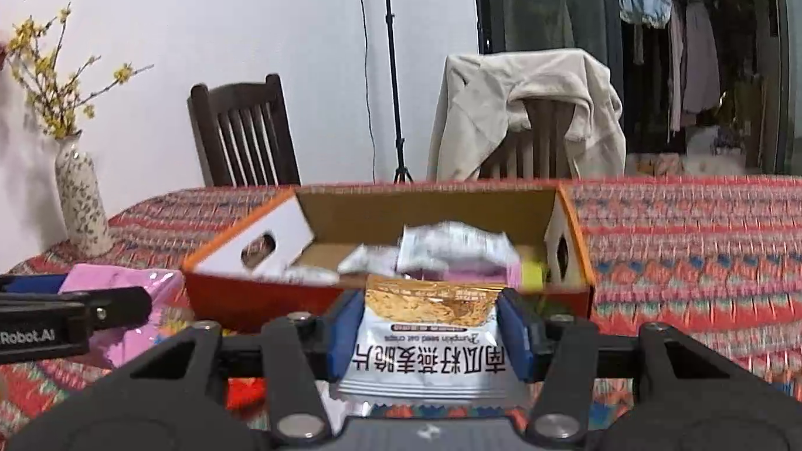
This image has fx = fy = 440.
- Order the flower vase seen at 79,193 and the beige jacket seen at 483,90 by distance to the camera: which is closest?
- The flower vase is in front.
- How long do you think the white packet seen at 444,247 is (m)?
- My estimate is 0.082 m.
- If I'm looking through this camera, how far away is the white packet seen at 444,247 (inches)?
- It's about 12.0 in away.
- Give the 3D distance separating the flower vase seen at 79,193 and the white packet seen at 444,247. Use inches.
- approx 22.4 in
